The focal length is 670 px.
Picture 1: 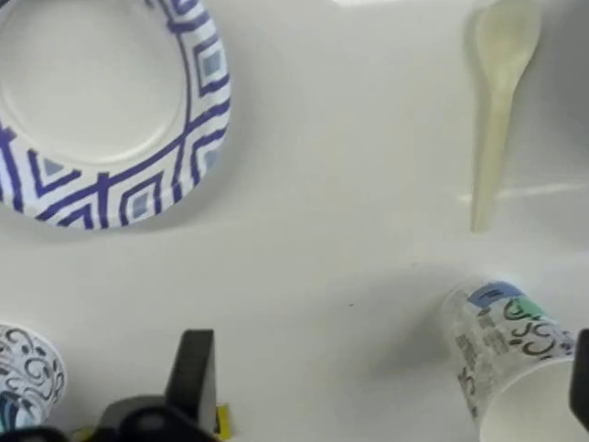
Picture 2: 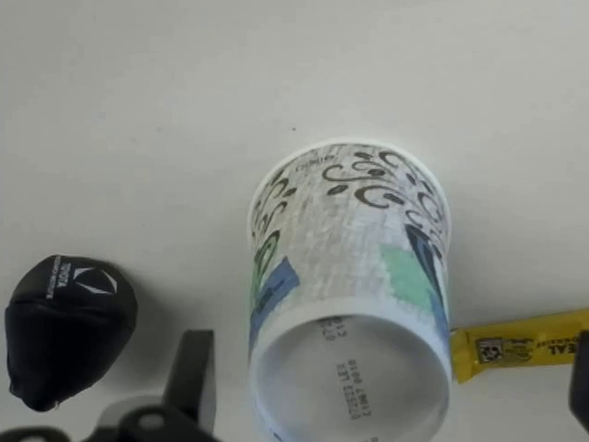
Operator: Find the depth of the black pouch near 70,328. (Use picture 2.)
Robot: 26.7 cm.
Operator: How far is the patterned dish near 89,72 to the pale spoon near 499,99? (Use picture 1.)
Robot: 23.0 cm.
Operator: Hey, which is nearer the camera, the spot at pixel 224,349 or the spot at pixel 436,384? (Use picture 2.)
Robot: The spot at pixel 436,384.
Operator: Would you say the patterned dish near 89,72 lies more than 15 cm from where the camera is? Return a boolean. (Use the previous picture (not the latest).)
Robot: True
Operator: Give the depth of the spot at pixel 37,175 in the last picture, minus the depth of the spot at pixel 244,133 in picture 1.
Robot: -9.5 cm.
